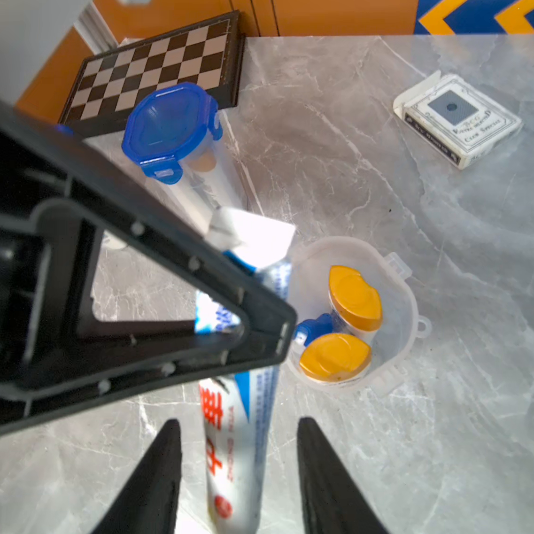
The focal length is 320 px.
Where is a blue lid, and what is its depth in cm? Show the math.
Location: (169, 122)
Opposite edges: (137, 164), (206, 92)
Size in the image = √((206 - 137)² + (164 - 92)²) = 100 px
Actual size ≈ 8.3 cm
Distance from the camera = focal length · actual size / size in the image = 320 · 8.3 / 100 = 26.6 cm
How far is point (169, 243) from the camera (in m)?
0.075
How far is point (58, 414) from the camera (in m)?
0.072
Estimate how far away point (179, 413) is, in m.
0.321
